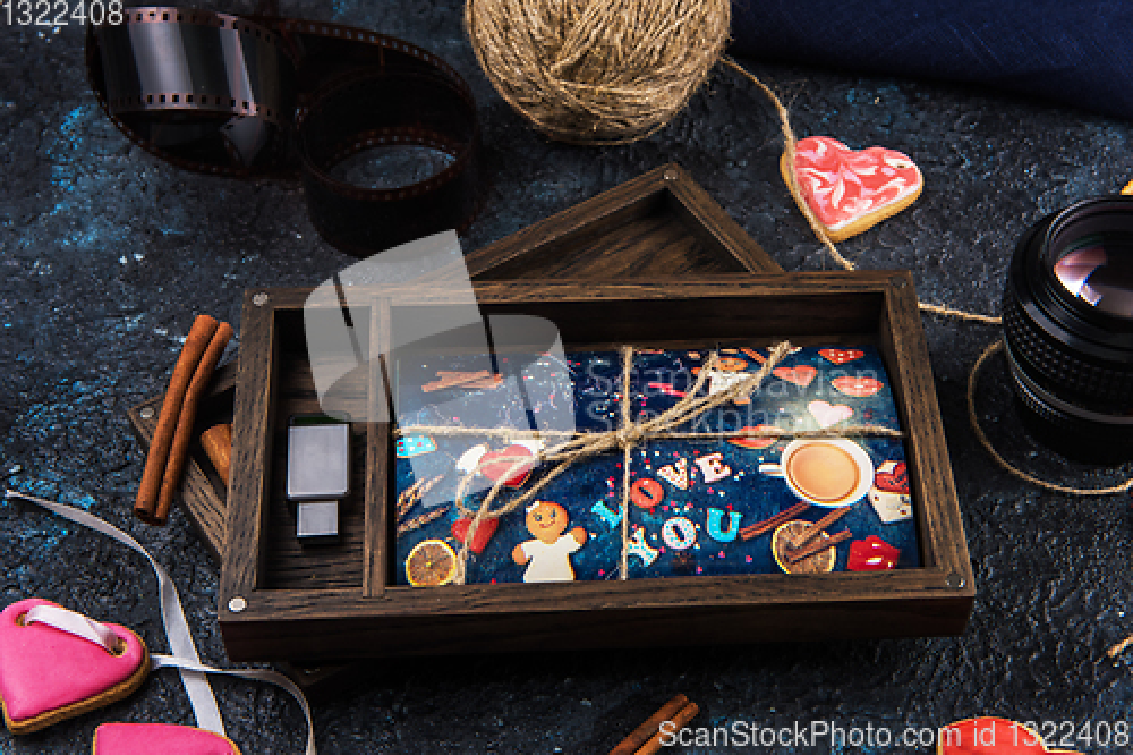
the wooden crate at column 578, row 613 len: 0.220 metres
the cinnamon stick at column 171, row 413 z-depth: 0.572 metres
